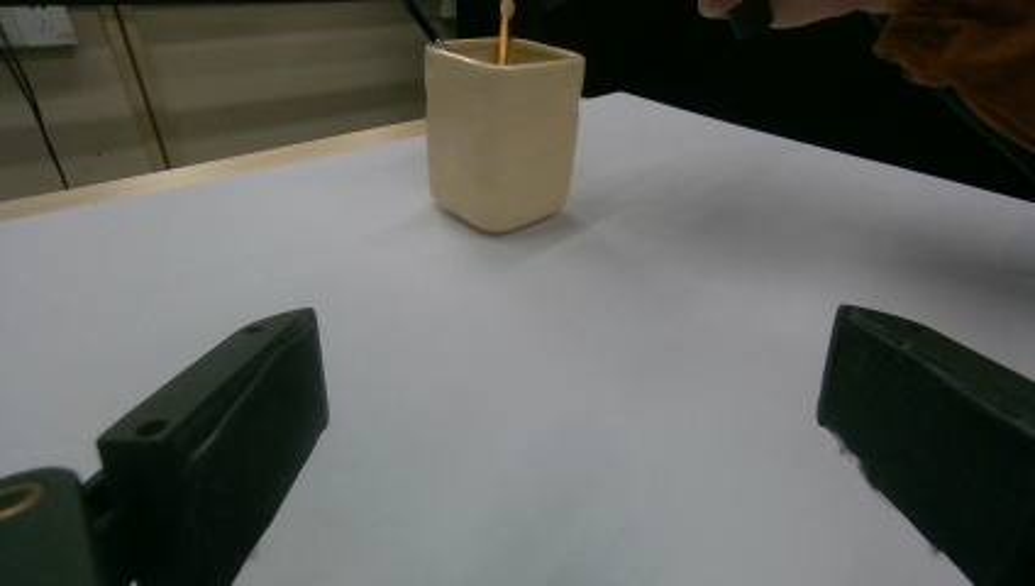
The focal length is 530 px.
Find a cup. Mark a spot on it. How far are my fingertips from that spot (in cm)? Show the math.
Where the fingertips would meet: pixel (566, 324), depth ≈ 11.2 cm
Cup: pixel (501, 106), depth ≈ 30.4 cm
Ahead = object depth - fingertip depth = 30.4 - 11.2 = 19.2 cm
Right of the fingertips ≈ -1.9 cm
Down from the fingertips ≈ -11.4 cm
Total distance = √(ahead² + right² + down²) = √(19.2² + (-1.9)² + (-11.4)²) = 22.4 cm
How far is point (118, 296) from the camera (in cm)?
27.6
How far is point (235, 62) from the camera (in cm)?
134.7
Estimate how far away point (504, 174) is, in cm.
32.9
